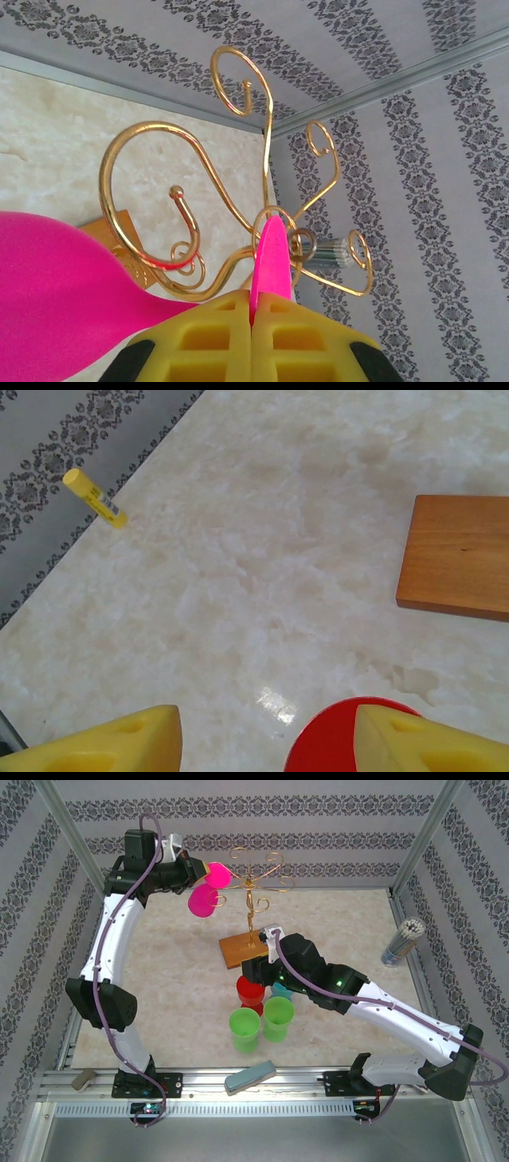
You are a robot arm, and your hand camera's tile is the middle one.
What's the z-distance of the yellow tube @ x=94, y=498 from the camera? Answer in a sentence. -> It's 0.566 meters away.
Answer this for the image: the surface at x=56, y=524 closer to the camera than the surface at x=243, y=760? -> Nope.
how far between the surface at x=233, y=495 and the surface at x=243, y=760
Tell me briefly. -> 0.326 meters or so.
Tell me how far into the scene the surface at x=284, y=599 sits, measured from the camera. Tell me briefly. -> Maybe 0.451 meters.
Which sits closer to the camera, the surface at x=36, y=423 or the surface at x=123, y=439, in this frame? Tell me briefly. -> Looks like the surface at x=36, y=423.
Give me the depth of the surface at x=233, y=495. Tell me briefly. -> Roughly 0.558 meters from the viewpoint.
Tell me the distance between the camera and the surface at x=221, y=536. Answer in a sentence. -> The camera is 0.530 meters from the surface at x=221, y=536.
Straight-line distance, the surface at x=123, y=439 to the yellow tube @ x=94, y=498? Tell me briefly. -> About 0.198 meters, straight-line.
